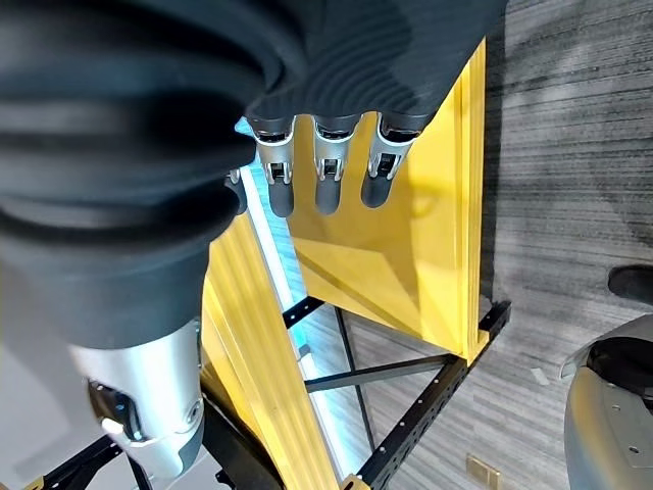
**Question:** I need to know which is nearer the camera, pixel 78,325 or pixel 174,424.
**Answer:** pixel 78,325

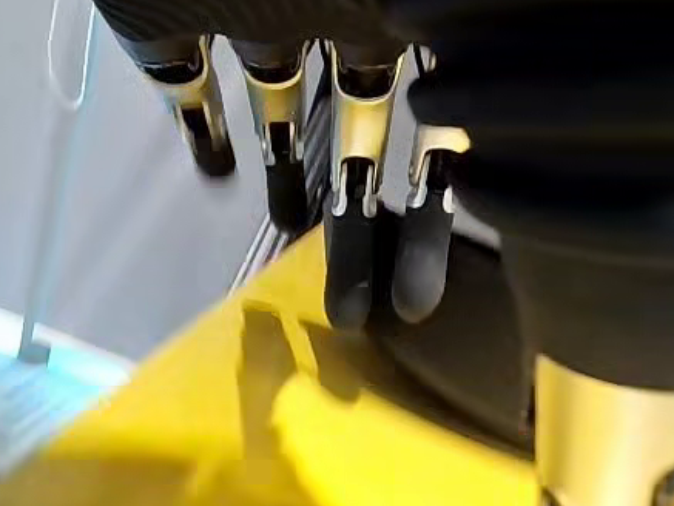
**Question:** I need to know which is nearer the camera, pixel 460,491 or pixel 481,391.
**Answer:** pixel 460,491

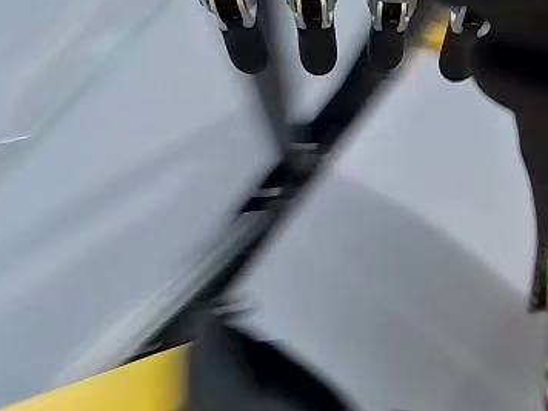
**Question:** I need to know which is nearer the camera, pixel 245,331 or pixel 39,399.
**Answer:** pixel 39,399

